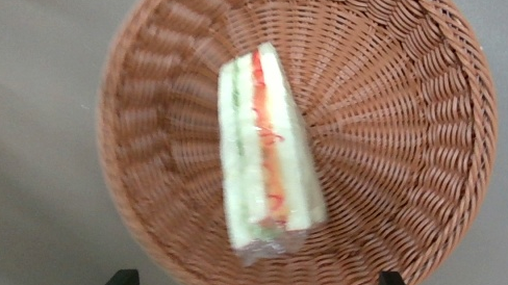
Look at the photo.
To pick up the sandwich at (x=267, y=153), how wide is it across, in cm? I'd put it at 5.9 cm.
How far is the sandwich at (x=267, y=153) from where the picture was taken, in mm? It's roughly 251 mm from the lens.
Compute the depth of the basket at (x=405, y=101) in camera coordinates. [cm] It's 32.1 cm away.
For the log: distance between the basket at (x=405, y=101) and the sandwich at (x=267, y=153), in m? My estimate is 0.133 m.
